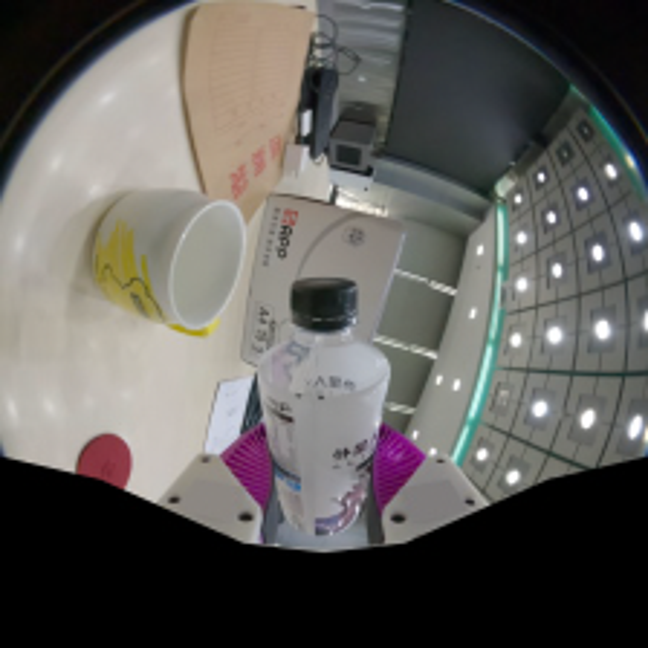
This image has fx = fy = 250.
(1) Can you tell me which is farther away, pixel column 539, row 290 or pixel column 449, row 308? Reply in plain English.
Solution: Between pixel column 539, row 290 and pixel column 449, row 308, the one lying at greater depth is pixel column 449, row 308.
(2) Compute the depth of pixel column 342, row 169 in camera coordinates. No need to be exact. Reply in plain English.
Solution: The estimated depth of pixel column 342, row 169 from the camera is 3.5 metres.
(3) Measure the straight-line distance from pixel column 183, row 429 to pixel column 522, row 351. No need to be exact. Reply in plain English.
Solution: The distance from pixel column 183, row 429 to pixel column 522, row 351 is 3.1 metres.
(4) Pixel column 513, row 186 is it farther from camera than pixel column 522, row 351? Answer yes or no.
Solution: Yes.
(5) Check: pixel column 183, row 429 nearer than 0.23 metres to camera? Answer yes or no.
Solution: No.
(6) For this image, determine the depth of pixel column 455, row 423. No need to be exact. Reply in plain English.
Solution: From where the picture was taken, pixel column 455, row 423 is about 3.3 metres away.
